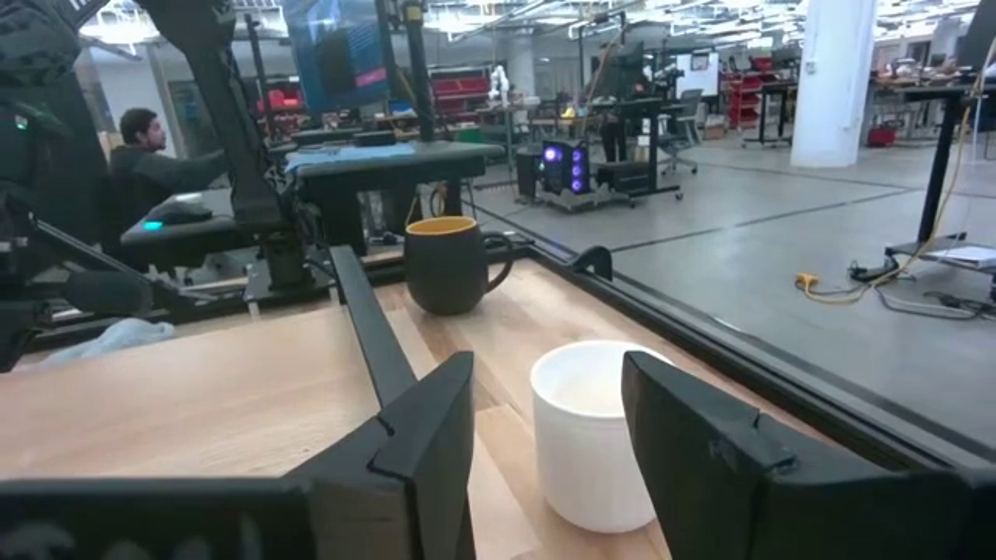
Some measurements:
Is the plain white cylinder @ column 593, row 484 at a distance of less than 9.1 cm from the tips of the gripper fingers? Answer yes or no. no
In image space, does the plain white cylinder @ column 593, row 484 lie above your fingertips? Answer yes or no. no
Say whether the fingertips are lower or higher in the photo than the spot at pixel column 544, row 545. higher
